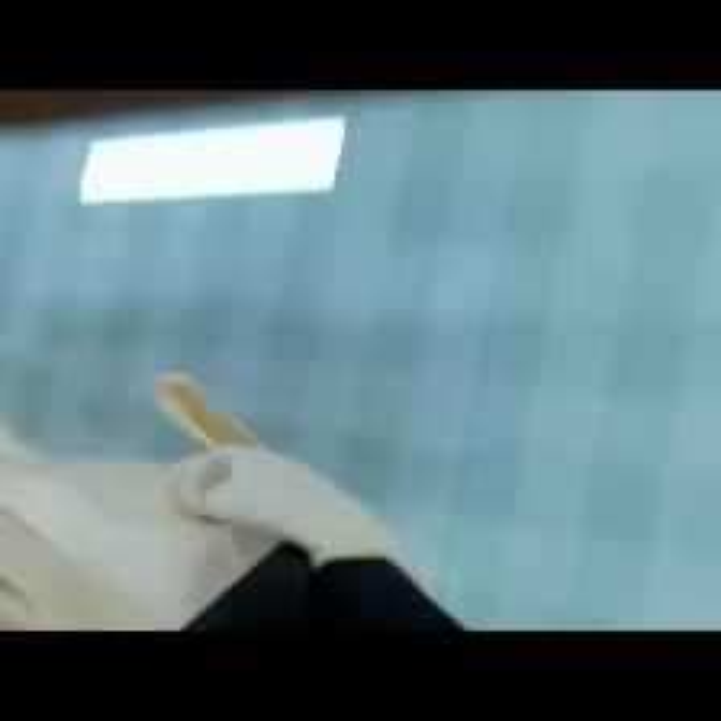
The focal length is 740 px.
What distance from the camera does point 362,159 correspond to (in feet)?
1.739

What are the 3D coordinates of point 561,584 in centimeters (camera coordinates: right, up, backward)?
(14.1, -10.3, -41.7)

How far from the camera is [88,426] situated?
590 millimetres

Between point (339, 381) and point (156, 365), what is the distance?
0.159 meters

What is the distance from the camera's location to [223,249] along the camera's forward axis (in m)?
0.572

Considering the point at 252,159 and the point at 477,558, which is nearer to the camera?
the point at 477,558

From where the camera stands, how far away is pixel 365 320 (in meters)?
0.505

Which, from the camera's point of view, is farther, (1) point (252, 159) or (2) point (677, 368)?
(1) point (252, 159)

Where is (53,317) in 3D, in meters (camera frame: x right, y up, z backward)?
(-0.224, 0.073, -0.638)

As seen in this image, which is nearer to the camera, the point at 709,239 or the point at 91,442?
the point at 709,239

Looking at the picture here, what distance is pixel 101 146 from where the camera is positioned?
2.182 ft

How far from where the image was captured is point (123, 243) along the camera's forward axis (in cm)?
62.2

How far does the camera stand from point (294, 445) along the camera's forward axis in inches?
20.03

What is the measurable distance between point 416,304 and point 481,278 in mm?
45

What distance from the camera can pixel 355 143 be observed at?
0.535m

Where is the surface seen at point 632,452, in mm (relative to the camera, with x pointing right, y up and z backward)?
(180, -29, -416)

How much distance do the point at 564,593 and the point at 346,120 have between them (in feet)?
1.180

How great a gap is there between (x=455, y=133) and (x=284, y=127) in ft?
0.478

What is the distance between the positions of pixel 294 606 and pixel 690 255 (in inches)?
14.70

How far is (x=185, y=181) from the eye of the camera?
0.609 meters

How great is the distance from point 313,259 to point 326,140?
98 millimetres
